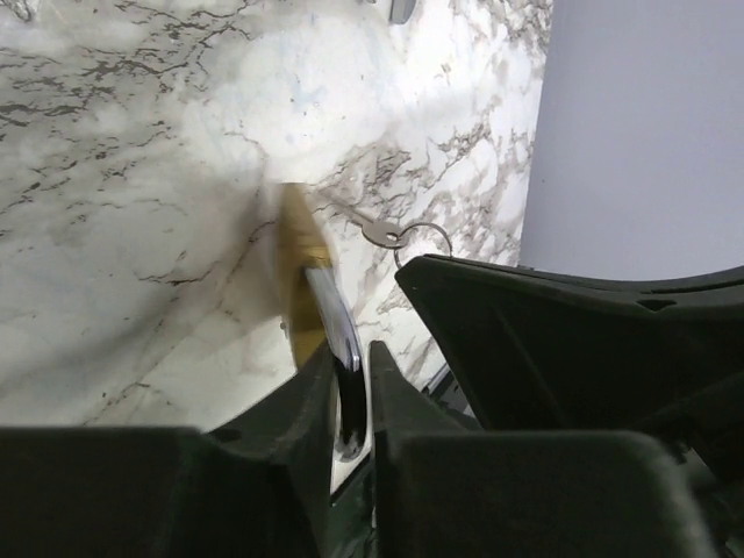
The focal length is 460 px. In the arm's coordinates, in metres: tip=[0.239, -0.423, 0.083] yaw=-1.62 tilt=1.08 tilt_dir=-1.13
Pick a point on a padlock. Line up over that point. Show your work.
Padlock: pixel (297, 274)
Where the gripper would land: (216, 295)
Offset right in the image ≈ 0.004 m
Offset up in the image ≈ 0.016 m
Image right, in the arm's axes = (cos(yaw), sin(yaw)) = (cos(-1.62), sin(-1.62)) = (-0.049, -0.999)
Image up, in the arm's axes = (-sin(yaw), cos(yaw)) = (0.999, -0.049)
Move = offset right · image right + offset up · image up = 0.004 · (-0.049, -0.999) + 0.016 · (0.999, -0.049) = (0.016, -0.005) m
Goal = tip + move = (0.239, -0.423) + (0.016, -0.005) = (0.255, -0.428) m
Length of the move = √(0.016² + (-0.005)²) = 0.017 m
Lined up before moving (within 0.02 m)? 0.017 < 0.02, so yes
